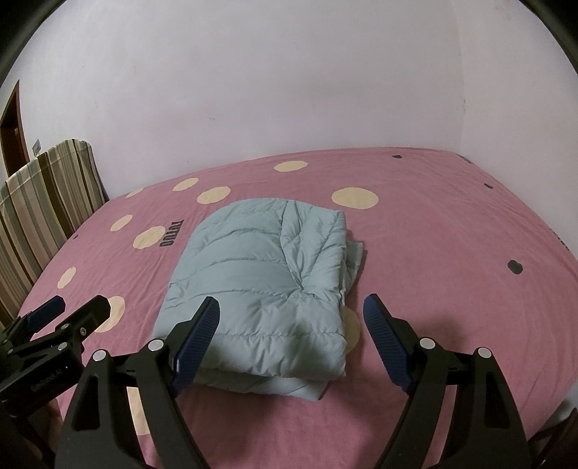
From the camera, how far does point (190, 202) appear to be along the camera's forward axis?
2.012 feet

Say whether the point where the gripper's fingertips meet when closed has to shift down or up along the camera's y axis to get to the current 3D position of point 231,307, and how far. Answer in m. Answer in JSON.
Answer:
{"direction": "down", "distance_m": 0.027}

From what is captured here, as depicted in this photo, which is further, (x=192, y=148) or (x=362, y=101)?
(x=192, y=148)

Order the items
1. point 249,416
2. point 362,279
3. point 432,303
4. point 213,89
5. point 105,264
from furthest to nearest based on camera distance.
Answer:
point 213,89 > point 105,264 > point 362,279 > point 432,303 > point 249,416

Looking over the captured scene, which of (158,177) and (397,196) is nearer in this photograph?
(397,196)

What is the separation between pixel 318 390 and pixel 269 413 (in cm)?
5.6

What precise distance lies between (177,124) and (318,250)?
0.862 meters

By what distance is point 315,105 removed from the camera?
722 mm

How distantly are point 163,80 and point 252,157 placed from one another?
544 mm

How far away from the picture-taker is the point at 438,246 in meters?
0.329

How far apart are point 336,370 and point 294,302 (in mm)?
76

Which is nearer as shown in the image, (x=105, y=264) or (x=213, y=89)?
(x=105, y=264)

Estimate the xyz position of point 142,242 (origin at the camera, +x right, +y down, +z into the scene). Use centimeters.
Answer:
(-38.6, 0.1, 48.1)

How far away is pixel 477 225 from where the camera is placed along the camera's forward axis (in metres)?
0.353

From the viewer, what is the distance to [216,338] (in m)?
0.179

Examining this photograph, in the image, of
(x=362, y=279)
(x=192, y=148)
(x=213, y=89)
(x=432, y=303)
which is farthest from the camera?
(x=192, y=148)

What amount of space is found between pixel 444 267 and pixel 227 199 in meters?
0.535

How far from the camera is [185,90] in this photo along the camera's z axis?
656mm

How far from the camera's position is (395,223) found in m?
0.398

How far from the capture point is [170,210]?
1.983 ft

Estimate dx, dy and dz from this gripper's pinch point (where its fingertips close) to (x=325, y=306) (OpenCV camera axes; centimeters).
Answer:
(3.2, 2.5, 7.5)

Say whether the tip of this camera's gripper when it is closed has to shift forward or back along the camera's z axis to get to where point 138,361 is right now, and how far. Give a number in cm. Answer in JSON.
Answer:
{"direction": "back", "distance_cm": 6.6}

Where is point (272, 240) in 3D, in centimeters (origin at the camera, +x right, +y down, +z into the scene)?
(-2.4, -0.2, 28.9)

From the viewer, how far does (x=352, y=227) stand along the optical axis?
405mm

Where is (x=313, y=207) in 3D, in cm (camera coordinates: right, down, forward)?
(3.2, -5.0, 32.3)

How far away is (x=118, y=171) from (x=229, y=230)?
3.395 ft

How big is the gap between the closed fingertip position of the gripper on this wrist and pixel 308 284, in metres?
0.112
